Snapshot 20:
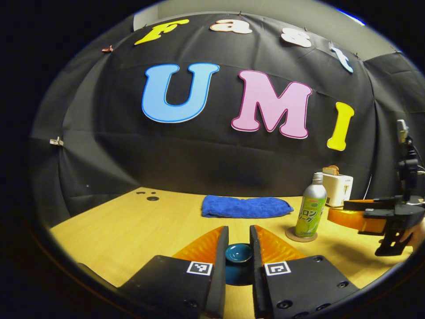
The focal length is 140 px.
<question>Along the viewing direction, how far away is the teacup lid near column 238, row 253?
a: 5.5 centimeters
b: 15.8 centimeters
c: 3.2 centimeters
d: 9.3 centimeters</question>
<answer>d: 9.3 centimeters</answer>
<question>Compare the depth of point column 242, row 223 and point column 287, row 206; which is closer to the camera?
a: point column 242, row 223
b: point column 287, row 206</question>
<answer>a: point column 242, row 223</answer>
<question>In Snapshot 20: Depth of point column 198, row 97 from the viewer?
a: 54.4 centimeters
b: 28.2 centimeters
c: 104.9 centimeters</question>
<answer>a: 54.4 centimeters</answer>
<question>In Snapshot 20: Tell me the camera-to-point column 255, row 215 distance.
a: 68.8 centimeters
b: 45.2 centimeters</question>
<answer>b: 45.2 centimeters</answer>
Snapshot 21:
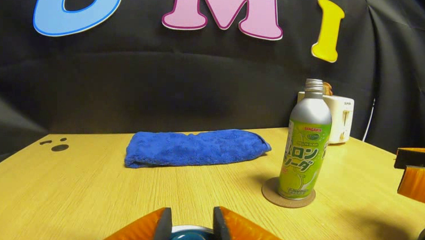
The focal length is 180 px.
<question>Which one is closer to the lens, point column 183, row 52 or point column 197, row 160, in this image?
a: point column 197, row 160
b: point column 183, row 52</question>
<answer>a: point column 197, row 160</answer>
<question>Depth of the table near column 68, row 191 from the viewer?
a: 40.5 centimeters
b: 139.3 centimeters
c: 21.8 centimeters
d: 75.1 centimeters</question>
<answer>c: 21.8 centimeters</answer>
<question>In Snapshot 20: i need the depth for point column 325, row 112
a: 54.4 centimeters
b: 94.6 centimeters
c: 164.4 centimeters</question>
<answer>a: 54.4 centimeters</answer>
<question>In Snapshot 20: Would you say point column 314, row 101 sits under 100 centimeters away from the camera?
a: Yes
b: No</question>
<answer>a: Yes</answer>
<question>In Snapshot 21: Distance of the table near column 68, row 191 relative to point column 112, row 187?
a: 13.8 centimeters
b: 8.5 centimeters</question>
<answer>b: 8.5 centimeters</answer>
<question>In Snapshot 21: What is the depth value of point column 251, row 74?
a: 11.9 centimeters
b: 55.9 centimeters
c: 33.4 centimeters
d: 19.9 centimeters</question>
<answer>b: 55.9 centimeters</answer>
